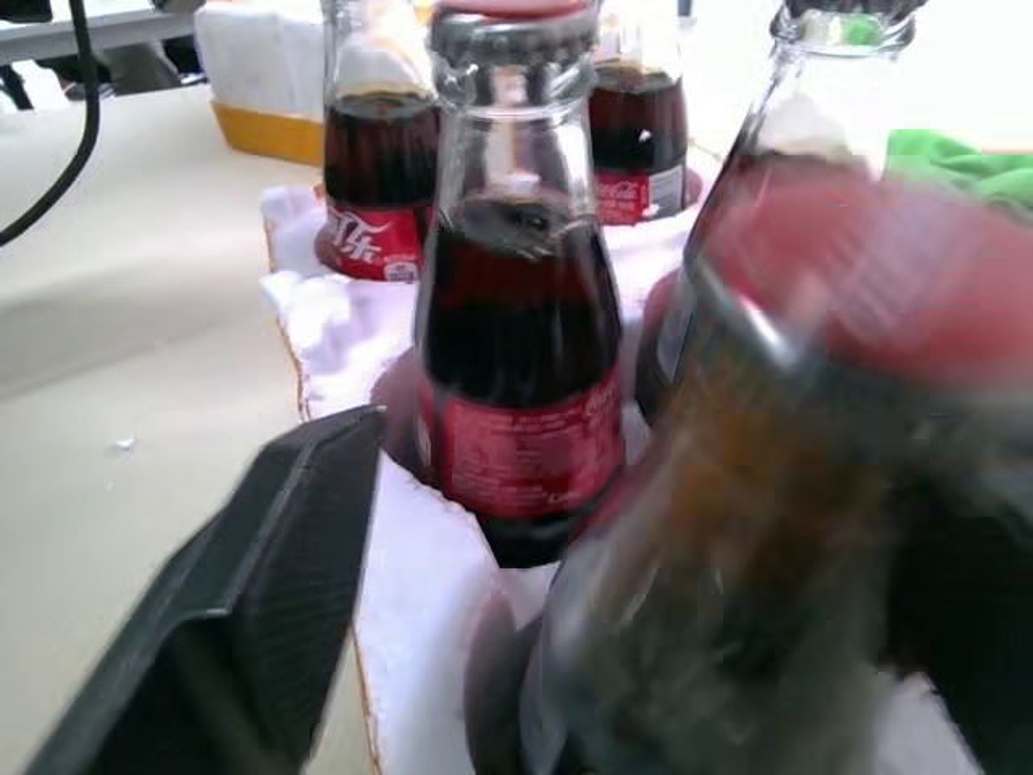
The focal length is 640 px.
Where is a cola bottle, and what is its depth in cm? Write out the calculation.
Location: (518, 318)
Opposite edges: (422, 283), (612, 283)
Size in pixels = 612 - 422 = 190 px
Actual size ≈ 4.2 cm
Depth = focal length · actual size / size in pixels = 640 · 4.2 / 190 = 14.1 cm
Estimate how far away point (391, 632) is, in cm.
11.8
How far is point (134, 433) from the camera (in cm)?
29.5
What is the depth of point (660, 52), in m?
0.21
